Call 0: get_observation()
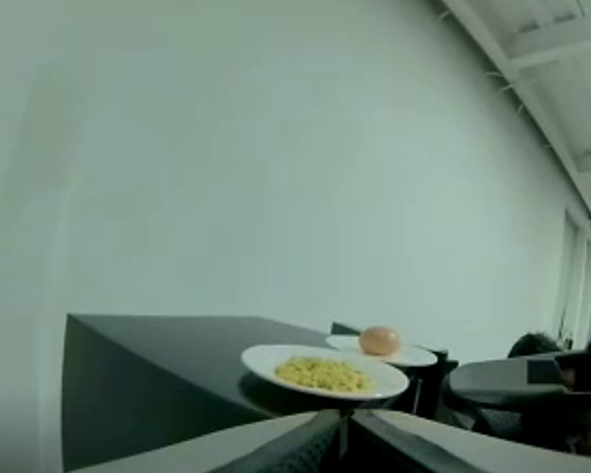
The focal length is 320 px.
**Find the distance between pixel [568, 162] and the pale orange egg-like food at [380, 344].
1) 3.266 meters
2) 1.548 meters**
1) 3.266 meters

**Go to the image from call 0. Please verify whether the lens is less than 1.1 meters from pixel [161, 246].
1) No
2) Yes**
2) Yes

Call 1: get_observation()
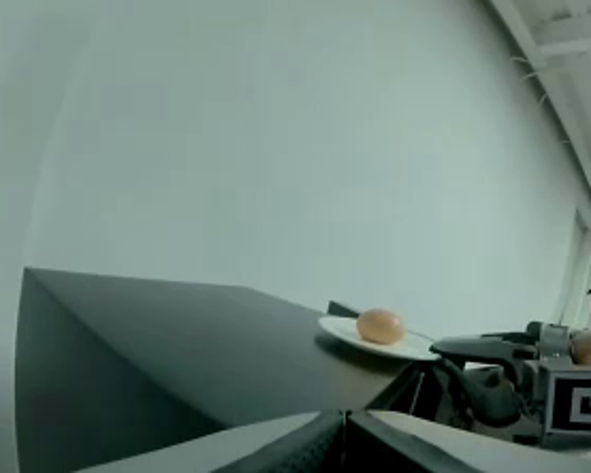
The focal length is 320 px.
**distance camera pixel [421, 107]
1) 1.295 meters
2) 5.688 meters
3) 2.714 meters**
1) 1.295 meters

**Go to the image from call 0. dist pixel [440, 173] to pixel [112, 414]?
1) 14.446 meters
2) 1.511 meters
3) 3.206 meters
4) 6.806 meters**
2) 1.511 meters

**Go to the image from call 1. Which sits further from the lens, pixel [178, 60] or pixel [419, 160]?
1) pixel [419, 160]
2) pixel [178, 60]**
1) pixel [419, 160]

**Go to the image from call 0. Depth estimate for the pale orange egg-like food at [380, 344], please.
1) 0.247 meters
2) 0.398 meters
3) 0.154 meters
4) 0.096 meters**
2) 0.398 meters

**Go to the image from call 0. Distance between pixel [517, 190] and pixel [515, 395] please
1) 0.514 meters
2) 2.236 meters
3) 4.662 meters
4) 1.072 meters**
2) 2.236 meters

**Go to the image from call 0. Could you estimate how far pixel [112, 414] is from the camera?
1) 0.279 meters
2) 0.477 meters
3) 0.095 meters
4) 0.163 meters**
1) 0.279 meters

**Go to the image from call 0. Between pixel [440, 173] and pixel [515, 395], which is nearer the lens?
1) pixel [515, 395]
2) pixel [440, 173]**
1) pixel [515, 395]

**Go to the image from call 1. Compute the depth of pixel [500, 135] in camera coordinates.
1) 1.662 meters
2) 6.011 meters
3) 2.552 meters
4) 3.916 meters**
1) 1.662 meters

